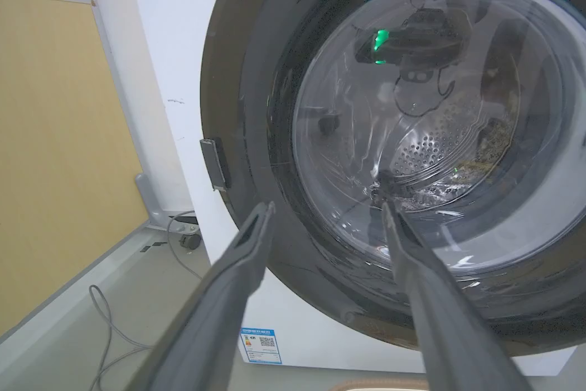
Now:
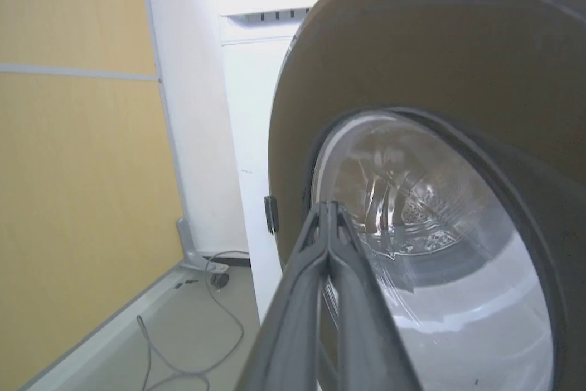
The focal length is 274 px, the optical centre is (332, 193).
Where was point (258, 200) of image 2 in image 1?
[196, 144]
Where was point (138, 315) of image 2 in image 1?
[93, 285]
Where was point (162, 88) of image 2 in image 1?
[98, 13]
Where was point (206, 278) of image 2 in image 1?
[173, 240]
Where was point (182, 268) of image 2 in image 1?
[148, 229]
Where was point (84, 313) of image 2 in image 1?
[27, 285]
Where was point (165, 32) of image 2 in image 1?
out of view
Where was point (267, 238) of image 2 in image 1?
[213, 197]
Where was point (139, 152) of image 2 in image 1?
[74, 94]
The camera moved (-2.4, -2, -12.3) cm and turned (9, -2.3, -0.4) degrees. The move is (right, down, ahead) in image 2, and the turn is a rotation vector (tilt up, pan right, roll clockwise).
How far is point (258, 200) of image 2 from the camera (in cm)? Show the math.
In image 1: (196, 144)
Lens distortion: small
Without the rotation = (196, 144) rotated by (-9, 2.3, 0.4) degrees = (212, 187)
Disparity in x = 212 - 258 = -46 px
Pixels from centre = 212 - 332 = -120 px
Depth = (focal length * move right - pixels from centre * move ahead) / disparity = (274 * (-2.4) - (-120) * (-12.3)) / (-46) = (-657.6 - 1476) / (-46) = -2133.6 / (-46) = 46.4 cm
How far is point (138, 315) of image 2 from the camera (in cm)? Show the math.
In image 1: (93, 285)
Lens distortion: too large to triangulate
Depth ~ 88.9 cm
